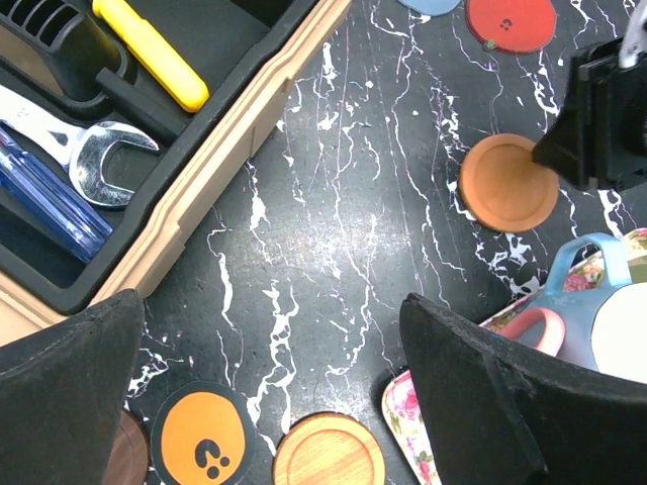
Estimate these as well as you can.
| viewer distance to the point at (433, 171) | 15.8 in |
| line length the point at (337, 224) to the point at (31, 308) | 9.9 in |
| nearest to cam (the point at (598, 136)|the point at (31, 308)) | the point at (31, 308) |
| the point at (337, 224) depth from viewpoint | 14.9 in |
| which farther the point at (235, 446) or the point at (417, 151) | the point at (417, 151) |
| est. distance the point at (417, 151) to the point at (235, 446) | 11.6 in |
| distance the point at (208, 111) to the point at (598, 136) | 10.1 in |
| the point at (208, 111) camera range | 7.7 in |
